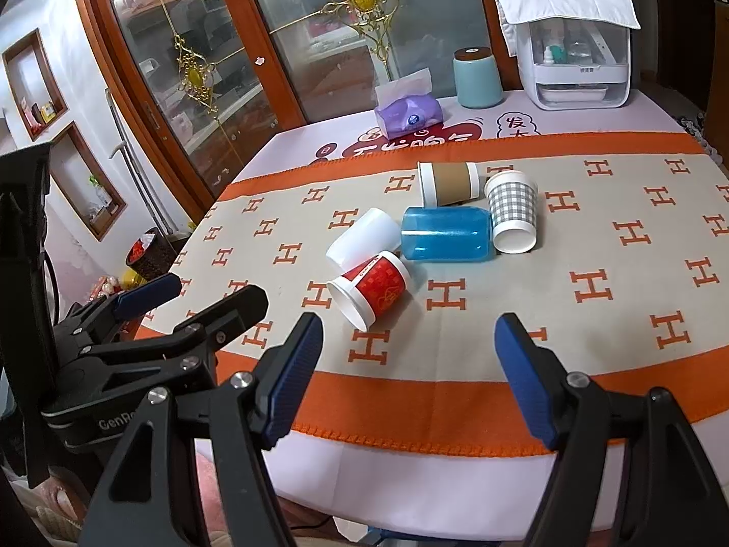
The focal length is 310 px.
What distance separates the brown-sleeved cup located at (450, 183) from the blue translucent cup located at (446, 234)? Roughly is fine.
approximately 0.10 m
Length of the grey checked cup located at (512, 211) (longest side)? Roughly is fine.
approximately 0.11 m
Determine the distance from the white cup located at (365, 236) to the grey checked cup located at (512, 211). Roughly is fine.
approximately 0.18 m
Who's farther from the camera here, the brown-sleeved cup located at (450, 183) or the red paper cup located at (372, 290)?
the brown-sleeved cup
